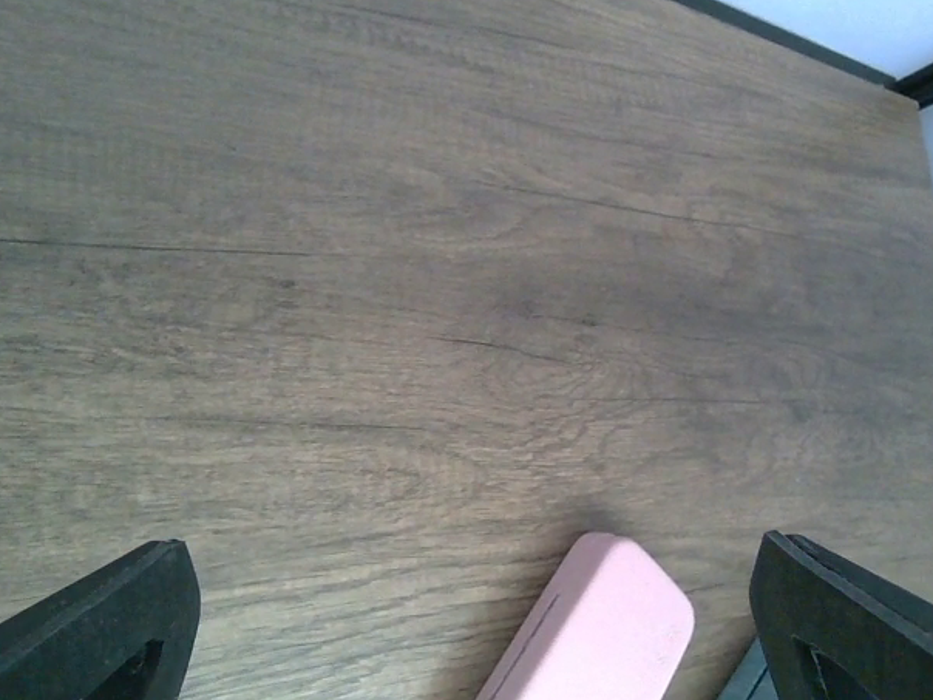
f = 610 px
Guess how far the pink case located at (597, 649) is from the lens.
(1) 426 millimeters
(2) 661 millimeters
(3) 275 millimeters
(3)

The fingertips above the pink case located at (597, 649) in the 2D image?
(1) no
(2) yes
(2)

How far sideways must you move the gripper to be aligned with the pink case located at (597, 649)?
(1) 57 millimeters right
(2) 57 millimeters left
(1)

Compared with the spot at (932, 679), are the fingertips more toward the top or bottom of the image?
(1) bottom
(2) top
(2)

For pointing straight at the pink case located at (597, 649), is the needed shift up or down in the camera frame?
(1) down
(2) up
(1)

